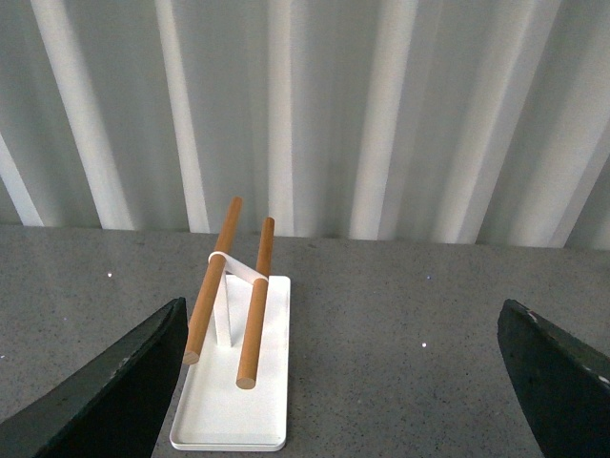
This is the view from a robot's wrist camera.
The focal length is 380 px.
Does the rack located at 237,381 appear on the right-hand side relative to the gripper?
nope
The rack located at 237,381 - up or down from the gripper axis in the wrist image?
down
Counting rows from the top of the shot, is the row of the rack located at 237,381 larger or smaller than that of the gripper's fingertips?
larger
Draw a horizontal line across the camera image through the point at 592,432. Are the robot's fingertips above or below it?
above
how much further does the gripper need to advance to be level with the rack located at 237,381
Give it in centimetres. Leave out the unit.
11.7
